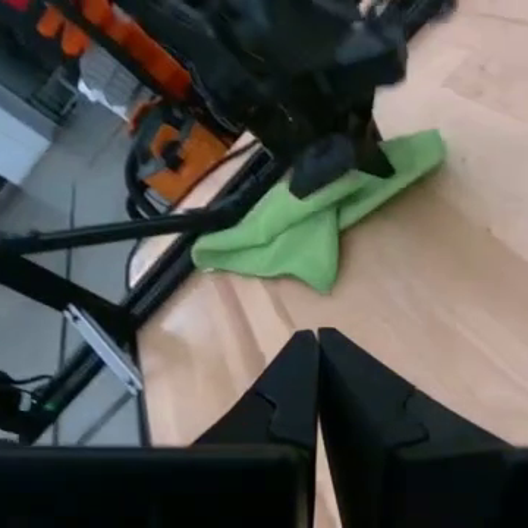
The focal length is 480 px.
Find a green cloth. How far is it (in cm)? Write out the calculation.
Pixel: (283, 241)
Endpoints: (249, 275), (442, 140)
Apparent size = √((442 - 249)² + (275 - 140)²) = 236 px
Real size ≈ 25.5 cm
Distance from the camera = focal length · real size / apparent size = 480 · 25.5 / 236 = 51.9 cm
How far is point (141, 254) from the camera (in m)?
0.810
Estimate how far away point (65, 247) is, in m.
0.606
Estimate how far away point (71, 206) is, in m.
4.288
